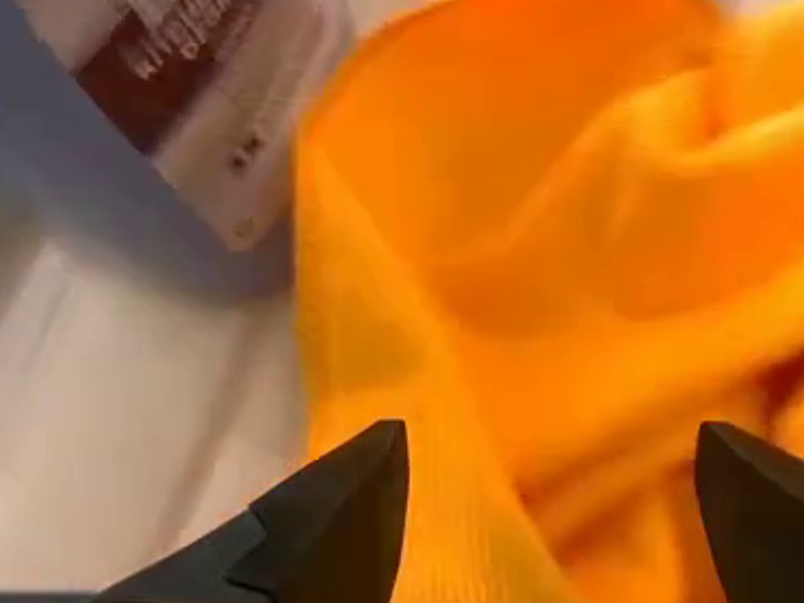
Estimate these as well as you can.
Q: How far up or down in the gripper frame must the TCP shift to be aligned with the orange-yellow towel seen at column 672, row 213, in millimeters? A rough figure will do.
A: up: 28 millimeters
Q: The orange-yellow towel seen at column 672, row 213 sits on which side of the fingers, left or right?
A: right
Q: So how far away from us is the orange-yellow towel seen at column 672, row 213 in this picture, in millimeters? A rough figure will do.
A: 151 millimeters
